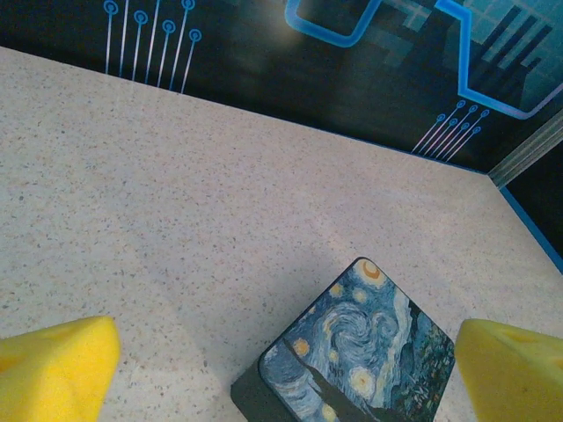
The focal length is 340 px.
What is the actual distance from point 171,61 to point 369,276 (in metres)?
0.42

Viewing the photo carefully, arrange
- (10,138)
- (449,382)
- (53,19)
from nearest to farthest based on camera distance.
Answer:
(10,138), (449,382), (53,19)

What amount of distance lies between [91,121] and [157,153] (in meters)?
0.09

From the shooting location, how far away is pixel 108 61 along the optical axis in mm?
499

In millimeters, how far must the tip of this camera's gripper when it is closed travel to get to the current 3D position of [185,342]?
240

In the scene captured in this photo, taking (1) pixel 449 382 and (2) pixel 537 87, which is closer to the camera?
(1) pixel 449 382

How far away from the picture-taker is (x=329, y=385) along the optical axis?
0.819 feet

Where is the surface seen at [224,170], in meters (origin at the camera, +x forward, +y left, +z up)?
(0.462, 0.076, 0.053)

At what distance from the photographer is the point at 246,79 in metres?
0.56

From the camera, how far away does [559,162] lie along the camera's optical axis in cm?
75.4

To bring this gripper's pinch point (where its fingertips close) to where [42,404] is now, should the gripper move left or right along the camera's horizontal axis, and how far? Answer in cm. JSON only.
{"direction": "left", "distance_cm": 4.8}

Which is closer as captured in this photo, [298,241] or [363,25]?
[298,241]

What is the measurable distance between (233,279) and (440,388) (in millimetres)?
215

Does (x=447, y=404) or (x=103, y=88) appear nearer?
(x=447, y=404)

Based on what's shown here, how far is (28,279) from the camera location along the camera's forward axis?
0.926 ft

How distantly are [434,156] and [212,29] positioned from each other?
0.56 m

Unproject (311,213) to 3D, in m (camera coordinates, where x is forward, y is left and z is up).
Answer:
(0.479, -0.042, -0.004)

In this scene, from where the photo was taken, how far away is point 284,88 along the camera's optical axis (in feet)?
1.93

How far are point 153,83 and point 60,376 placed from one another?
0.54 meters

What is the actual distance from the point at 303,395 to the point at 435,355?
0.466 feet

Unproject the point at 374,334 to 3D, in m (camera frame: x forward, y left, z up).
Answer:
(0.295, -0.080, -0.107)

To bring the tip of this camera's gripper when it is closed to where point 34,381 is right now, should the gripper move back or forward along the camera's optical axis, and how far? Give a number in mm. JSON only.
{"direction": "back", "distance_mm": 29}

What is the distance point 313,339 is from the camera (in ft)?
0.88

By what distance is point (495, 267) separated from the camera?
58.4cm

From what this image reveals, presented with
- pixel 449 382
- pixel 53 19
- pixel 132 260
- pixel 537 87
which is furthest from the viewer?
pixel 537 87

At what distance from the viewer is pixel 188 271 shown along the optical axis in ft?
1.14

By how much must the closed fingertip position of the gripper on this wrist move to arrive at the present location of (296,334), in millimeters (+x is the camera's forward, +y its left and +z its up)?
(172, -11, -62)
